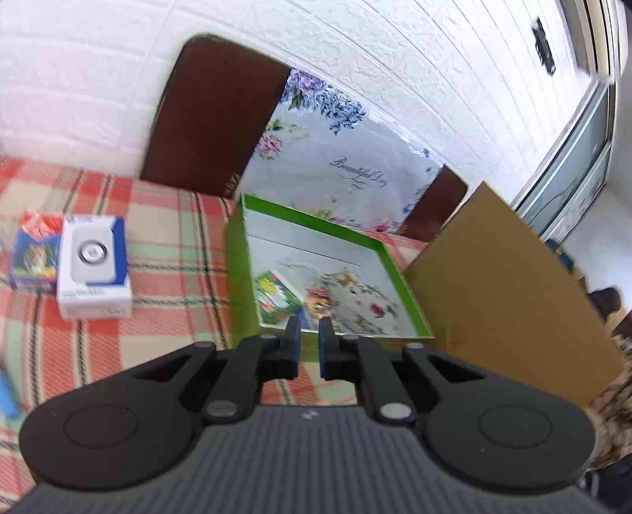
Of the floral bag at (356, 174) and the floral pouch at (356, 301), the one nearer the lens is the floral pouch.
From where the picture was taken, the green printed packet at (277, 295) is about 343 millimeters away.
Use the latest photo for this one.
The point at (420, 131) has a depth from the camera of 588 millimeters.
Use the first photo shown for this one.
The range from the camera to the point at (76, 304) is 195 millimeters.
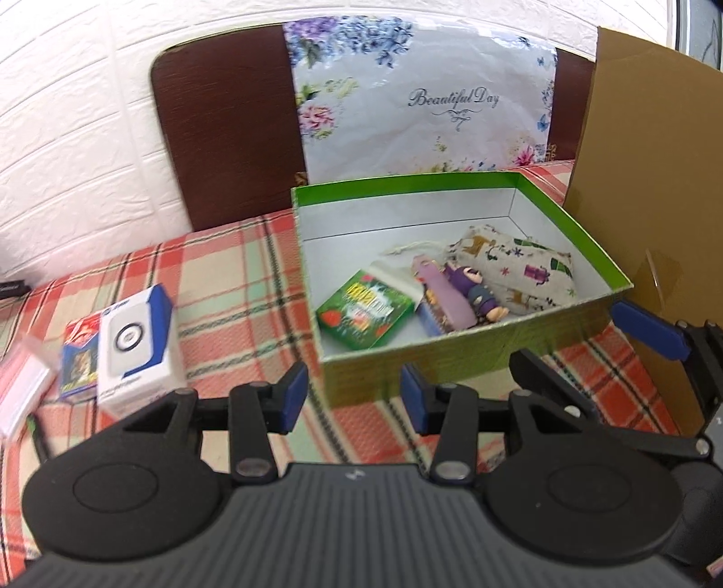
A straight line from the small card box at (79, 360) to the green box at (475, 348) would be 336 millimeters long.
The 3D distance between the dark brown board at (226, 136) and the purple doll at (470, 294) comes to 324 millimeters.
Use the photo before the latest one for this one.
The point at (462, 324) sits 374 millimeters from the camera.
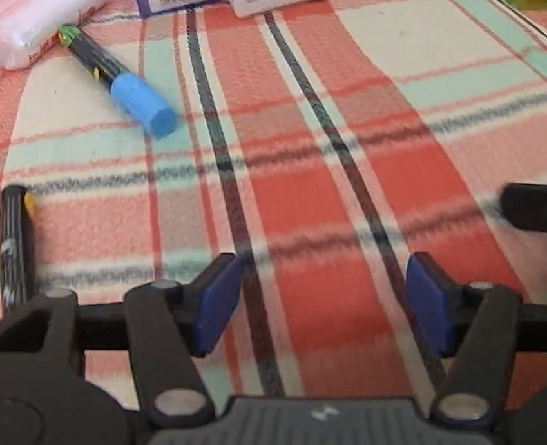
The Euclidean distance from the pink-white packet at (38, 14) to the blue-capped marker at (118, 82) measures 109 millimeters.
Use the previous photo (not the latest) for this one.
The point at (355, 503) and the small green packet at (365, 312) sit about 212 millimeters from each other.
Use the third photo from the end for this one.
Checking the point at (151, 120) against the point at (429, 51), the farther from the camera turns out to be the point at (429, 51).
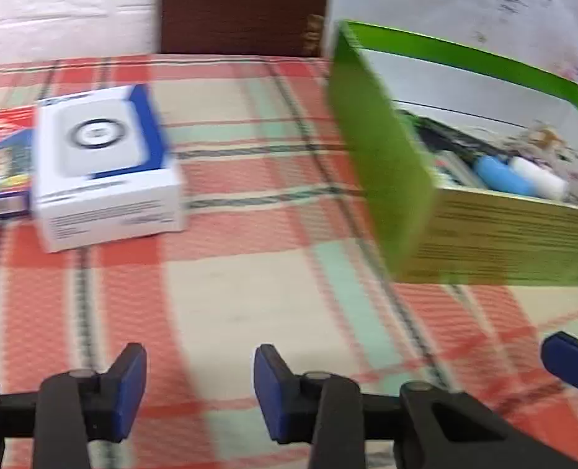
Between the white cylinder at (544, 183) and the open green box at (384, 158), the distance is 113 millimeters.
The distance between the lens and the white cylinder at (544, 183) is 265 millimeters.
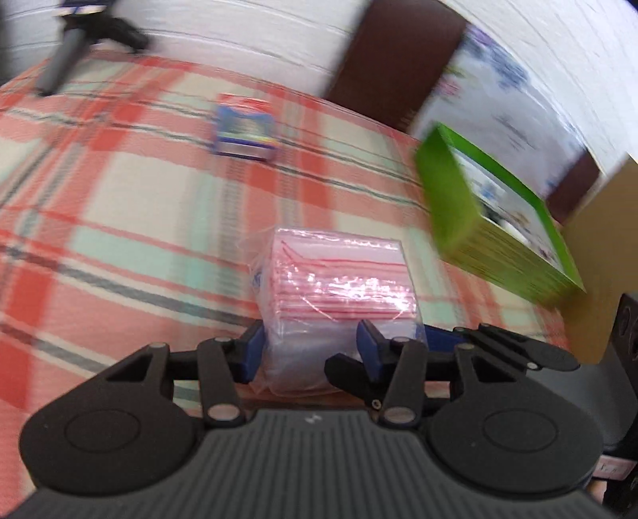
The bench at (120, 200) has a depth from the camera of 174 millimeters.
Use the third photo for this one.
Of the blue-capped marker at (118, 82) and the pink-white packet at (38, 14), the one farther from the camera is the pink-white packet.
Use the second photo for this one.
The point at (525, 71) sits 414 millimeters from the camera.
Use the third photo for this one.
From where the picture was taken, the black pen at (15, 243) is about 168 millimeters away.
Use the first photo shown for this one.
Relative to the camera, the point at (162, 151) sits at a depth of 391 millimeters.
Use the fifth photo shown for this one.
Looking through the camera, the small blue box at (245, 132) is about 247 millimeters away.
